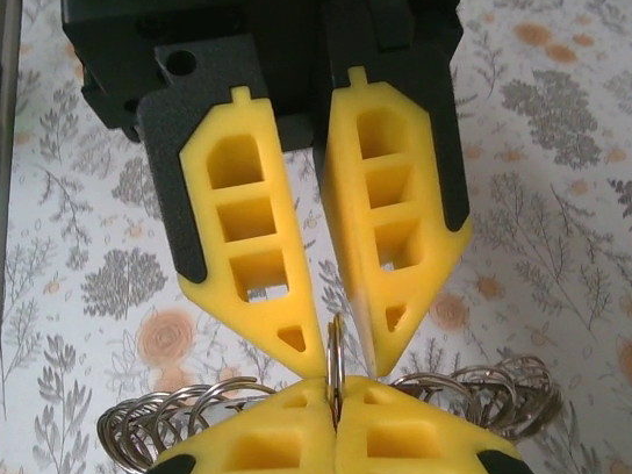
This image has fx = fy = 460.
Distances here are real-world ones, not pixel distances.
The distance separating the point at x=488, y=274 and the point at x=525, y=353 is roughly 2.5 inches.
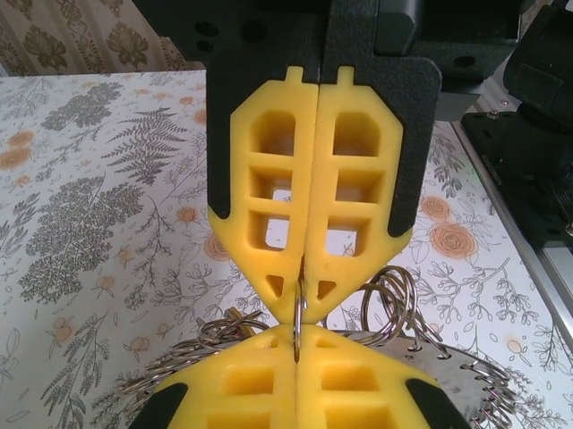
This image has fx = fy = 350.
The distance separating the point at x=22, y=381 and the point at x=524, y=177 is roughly 18.0 inches.
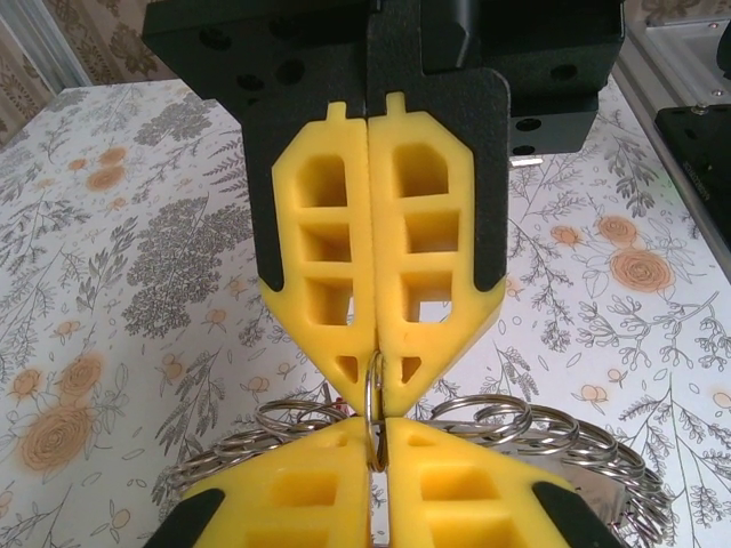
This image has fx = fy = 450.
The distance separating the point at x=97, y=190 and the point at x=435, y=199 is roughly 18.5 inches.
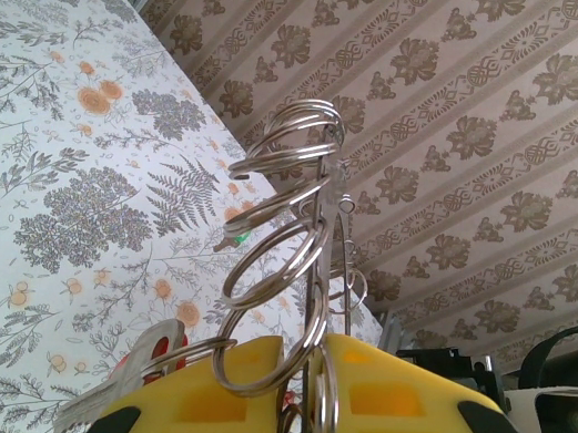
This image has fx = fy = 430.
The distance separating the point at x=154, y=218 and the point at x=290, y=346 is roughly 9.3 inches.
